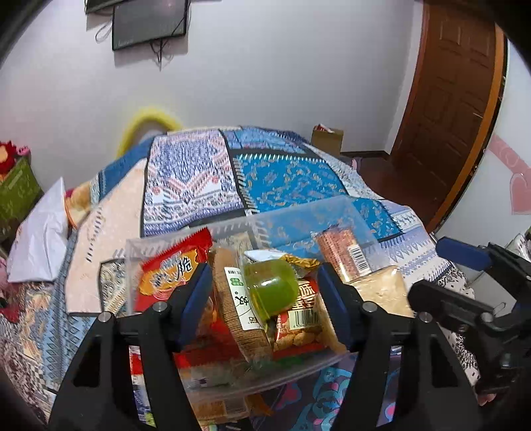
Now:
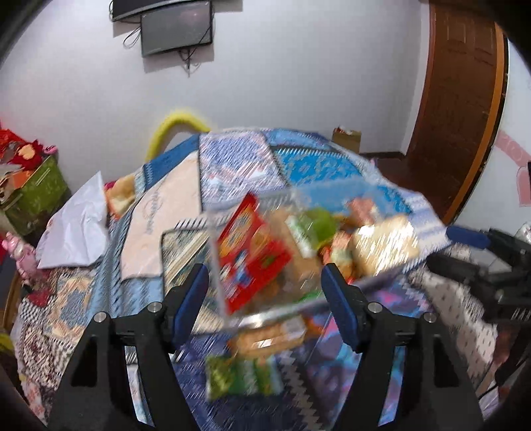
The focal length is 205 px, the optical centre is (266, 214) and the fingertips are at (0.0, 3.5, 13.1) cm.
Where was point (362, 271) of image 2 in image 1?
[328, 341]
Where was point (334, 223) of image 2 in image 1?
[294, 275]
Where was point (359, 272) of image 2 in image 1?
[324, 341]
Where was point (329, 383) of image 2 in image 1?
out of view
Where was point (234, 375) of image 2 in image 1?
out of view
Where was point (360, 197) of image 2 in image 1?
[336, 228]
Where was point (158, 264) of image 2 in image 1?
[97, 299]
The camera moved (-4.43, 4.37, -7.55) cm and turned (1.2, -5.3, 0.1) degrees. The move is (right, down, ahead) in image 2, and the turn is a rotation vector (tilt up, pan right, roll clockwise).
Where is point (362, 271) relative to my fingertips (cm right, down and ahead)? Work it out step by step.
In image 1: (328, 341)
Lens distortion: too large to triangulate
Estimated depth: about 20.4 cm
Right of the camera: about 10.7 cm
Down from the camera: about 6.4 cm
From the fingertips = (right, down, depth) - fingertips = (10.7, 6.4, 20.4) - (0.0, 3.5, 13.1) = (10.7, 2.9, 7.3) cm
Between the fingers? no
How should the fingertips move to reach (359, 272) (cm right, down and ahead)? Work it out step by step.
In image 1: (324, 341)
Lens distortion: too large to triangulate
Estimated depth: about 21.3 cm
Right of the camera: about 10.8 cm
Down from the camera: about 6.8 cm
From the fingertips = (right, down, depth) - fingertips = (10.8, 6.8, 21.3) - (0.0, 3.5, 13.1) = (10.8, 3.3, 8.2) cm
Between the fingers? no
